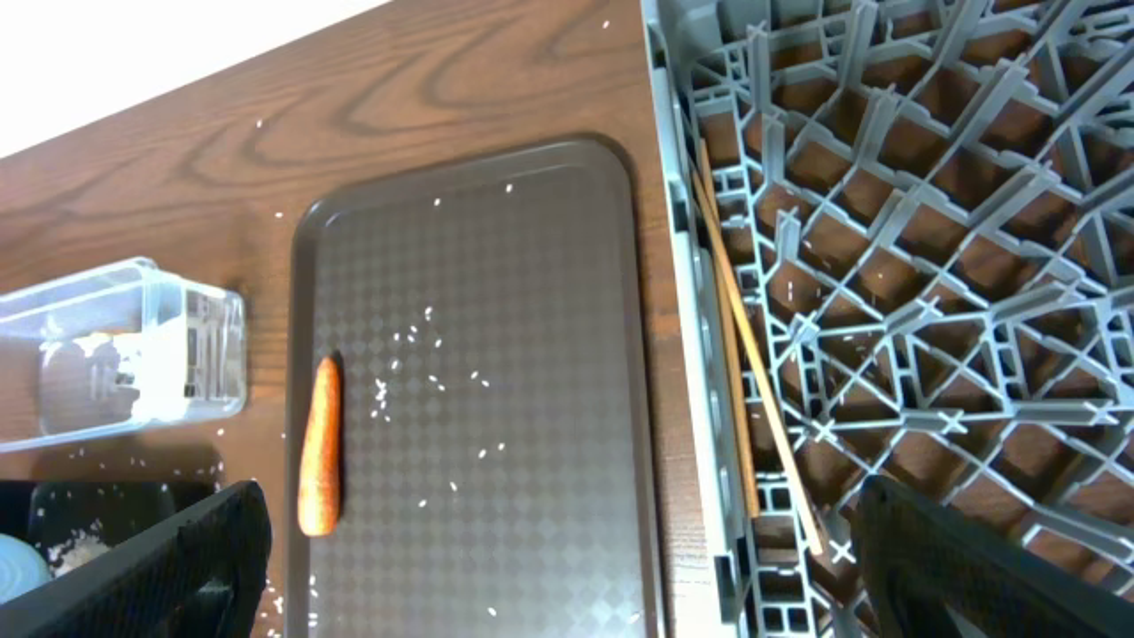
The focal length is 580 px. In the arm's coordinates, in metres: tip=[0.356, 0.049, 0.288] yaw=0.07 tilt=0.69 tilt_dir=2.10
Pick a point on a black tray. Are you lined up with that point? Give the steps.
Black tray: pixel (493, 539)
Where the gripper would land if lowered straight down: (704, 457)
Offset right in the image ≈ -0.162 m
Offset up in the image ≈ -0.066 m
Image right, in the arm's axes = (cos(yaw), sin(yaw)) = (cos(0.07), sin(0.07)) = (0.998, 0.070)
Image up, in the arm's axes = (-sin(yaw), cos(yaw)) = (-0.070, 0.998)
Move = offset right × image right + offset up × image up = -0.162 × (0.998, 0.070) + (-0.066) × (-0.070, 0.998) = (-0.157, -0.077) m
New position = tip + move = (0.356, 0.049) + (-0.157, -0.077) = (0.199, -0.028) m
Length of the move = √((-0.157)² + (-0.077)²) = 0.175 m
Lined up (within 0.02 m)? 0.175 ≥ 0.02, so no
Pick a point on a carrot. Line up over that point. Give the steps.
Carrot: pixel (321, 442)
Where the gripper would land if lowered straight down: (704, 457)
Offset right in the image ≈ -0.304 m
Offset up in the image ≈ 0.000 m
Image right, in the arm's axes = (cos(yaw), sin(yaw)) = (cos(0.07), sin(0.07)) = (0.998, 0.070)
Image up, in the arm's axes = (-sin(yaw), cos(yaw)) = (-0.070, 0.998)
Move = offset right × image right + offset up × image up = -0.304 × (0.998, 0.070) + 0.000 × (-0.070, 0.998) = (-0.303, -0.021) m
New position = tip + move = (0.356, 0.049) + (-0.303, -0.021) = (0.053, 0.028) m
Length of the move = √((-0.303)² + (-0.021)²) = 0.304 m
Already lined up (within 0.02 m)? 0.304 ≥ 0.02, so no
